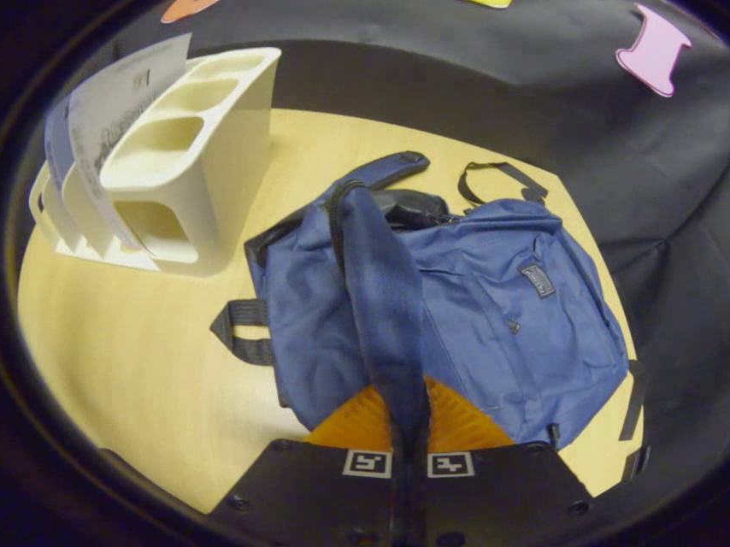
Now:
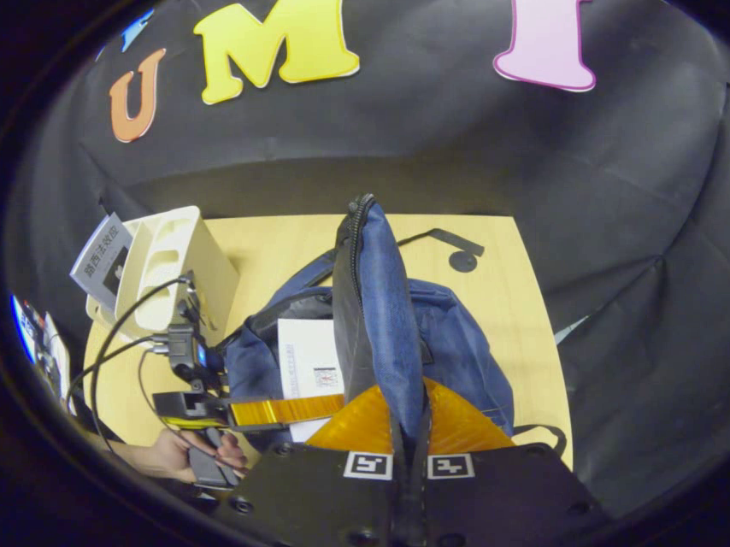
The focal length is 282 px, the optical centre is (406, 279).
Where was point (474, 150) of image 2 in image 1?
[565, 105]
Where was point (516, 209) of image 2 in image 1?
[565, 168]
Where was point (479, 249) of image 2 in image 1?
[543, 192]
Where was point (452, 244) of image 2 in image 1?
[519, 180]
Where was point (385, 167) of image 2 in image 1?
[484, 90]
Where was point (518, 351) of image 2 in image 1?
hidden
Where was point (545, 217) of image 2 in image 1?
[588, 182]
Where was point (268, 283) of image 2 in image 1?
[320, 173]
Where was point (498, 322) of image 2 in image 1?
hidden
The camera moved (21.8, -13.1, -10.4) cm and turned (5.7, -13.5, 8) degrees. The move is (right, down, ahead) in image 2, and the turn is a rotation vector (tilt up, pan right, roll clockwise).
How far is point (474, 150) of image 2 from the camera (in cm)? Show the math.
In image 1: (565, 105)
Lens distortion: too large to triangulate
Estimated depth ≈ 45.1 cm
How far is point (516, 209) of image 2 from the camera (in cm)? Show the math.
In image 1: (565, 168)
Lens distortion: too large to triangulate
Estimated depth ≈ 59.1 cm
